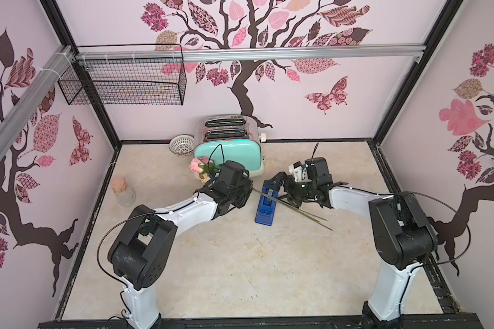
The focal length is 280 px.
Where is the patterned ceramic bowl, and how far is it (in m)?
(181, 144), 1.192 m
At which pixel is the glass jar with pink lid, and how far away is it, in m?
(125, 195), 0.985 m
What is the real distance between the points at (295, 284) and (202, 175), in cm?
46.0
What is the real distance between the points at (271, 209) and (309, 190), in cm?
17.0
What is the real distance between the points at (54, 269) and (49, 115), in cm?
47.2
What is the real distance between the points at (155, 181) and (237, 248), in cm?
43.2
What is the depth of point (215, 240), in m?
0.940
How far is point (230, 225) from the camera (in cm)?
97.3
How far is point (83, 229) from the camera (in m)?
1.015
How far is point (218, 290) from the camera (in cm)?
83.9
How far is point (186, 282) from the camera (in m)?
0.858
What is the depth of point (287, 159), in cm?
116.6
